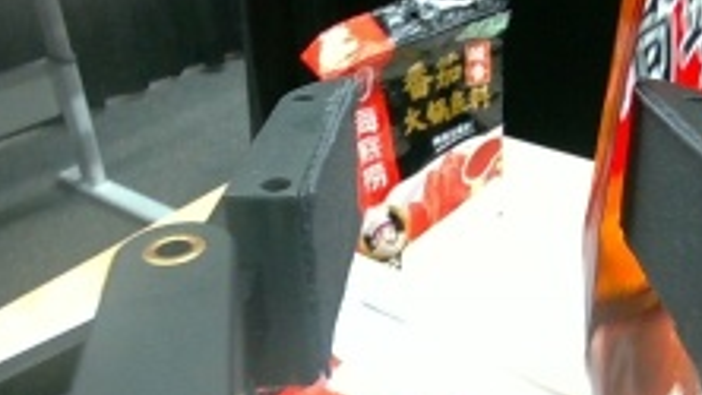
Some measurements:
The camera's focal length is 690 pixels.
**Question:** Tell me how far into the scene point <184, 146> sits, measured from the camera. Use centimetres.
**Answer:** 226.6cm

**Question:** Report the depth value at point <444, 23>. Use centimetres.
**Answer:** 43.7cm

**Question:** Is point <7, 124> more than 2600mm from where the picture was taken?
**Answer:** No

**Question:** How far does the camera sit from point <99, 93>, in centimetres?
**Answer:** 252.2cm

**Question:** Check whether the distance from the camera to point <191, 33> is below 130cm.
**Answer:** No

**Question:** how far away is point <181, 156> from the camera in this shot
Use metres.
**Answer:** 2.208m

